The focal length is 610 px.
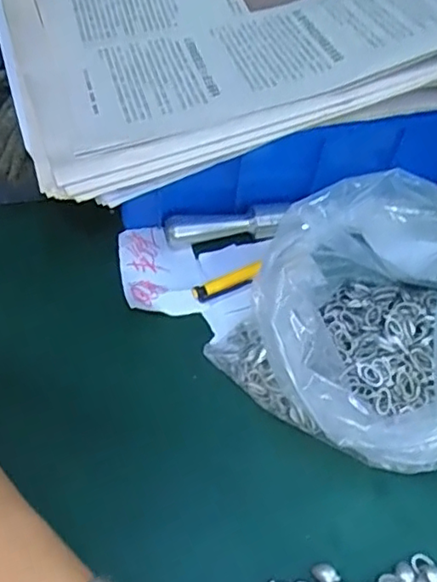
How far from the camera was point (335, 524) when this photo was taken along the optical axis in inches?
12.82

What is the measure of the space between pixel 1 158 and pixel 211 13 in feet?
0.56

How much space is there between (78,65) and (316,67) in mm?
149

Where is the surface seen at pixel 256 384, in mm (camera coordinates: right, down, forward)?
(22, 55, 360)

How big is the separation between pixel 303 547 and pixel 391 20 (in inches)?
11.91

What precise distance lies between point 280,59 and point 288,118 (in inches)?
2.02

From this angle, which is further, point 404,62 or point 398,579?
point 404,62

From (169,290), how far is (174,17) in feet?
0.60

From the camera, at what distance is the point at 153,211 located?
1.396ft

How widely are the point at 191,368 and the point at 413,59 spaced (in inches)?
8.50

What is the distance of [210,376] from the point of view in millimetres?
373

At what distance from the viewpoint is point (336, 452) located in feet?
1.15

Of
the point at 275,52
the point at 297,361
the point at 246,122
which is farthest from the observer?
the point at 275,52

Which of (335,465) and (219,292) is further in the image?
(219,292)

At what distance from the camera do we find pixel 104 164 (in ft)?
1.08

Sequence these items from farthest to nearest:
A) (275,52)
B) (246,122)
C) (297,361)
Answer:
(275,52) → (246,122) → (297,361)

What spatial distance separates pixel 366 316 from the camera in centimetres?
38.3

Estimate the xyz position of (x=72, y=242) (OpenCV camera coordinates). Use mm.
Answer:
(-104, -34, 426)

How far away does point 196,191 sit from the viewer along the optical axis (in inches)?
16.54

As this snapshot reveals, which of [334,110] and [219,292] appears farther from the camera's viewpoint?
[219,292]

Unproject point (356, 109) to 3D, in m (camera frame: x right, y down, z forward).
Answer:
(0.077, -0.102, 0.348)

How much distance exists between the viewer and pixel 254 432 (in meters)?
0.36

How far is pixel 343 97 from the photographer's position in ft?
1.13
